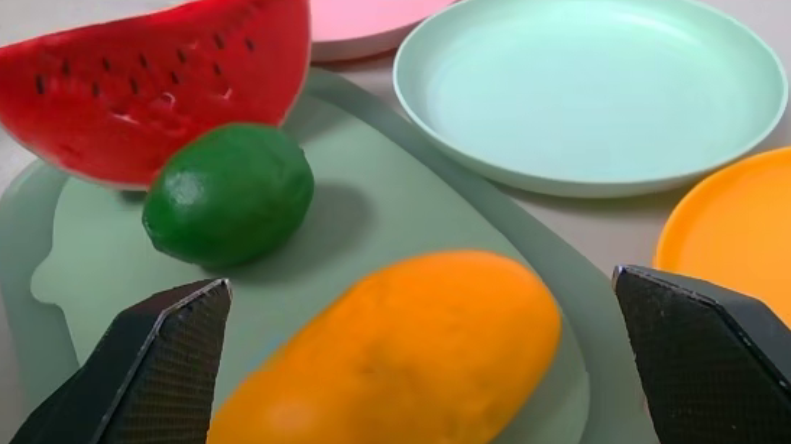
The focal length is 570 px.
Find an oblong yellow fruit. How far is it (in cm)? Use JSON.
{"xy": [421, 363], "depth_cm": 15.0}
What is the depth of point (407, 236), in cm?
24.9
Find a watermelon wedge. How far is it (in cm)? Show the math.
Location: (106, 97)
Endpoints: (10, 133), (308, 55)
Span in the image = √((308 - 10)² + (133 - 55)²) = 308 px
True span ≈ 13.9 cm
Depth = focal length × true span / span in the image = 570 × 13.9 / 308 = 25.7 cm
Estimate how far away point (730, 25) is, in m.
0.30
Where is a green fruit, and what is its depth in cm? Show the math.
Location: (230, 197)
Endpoints: (149, 236), (305, 159)
Span in the image = √((305 - 149)² + (236 - 159)²) = 174 px
True span ≈ 6.7 cm
Depth = focal length × true span / span in the image = 570 × 6.7 / 174 = 21.9 cm
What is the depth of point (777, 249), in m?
0.22
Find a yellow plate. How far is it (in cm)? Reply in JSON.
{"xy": [755, 230], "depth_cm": 22.3}
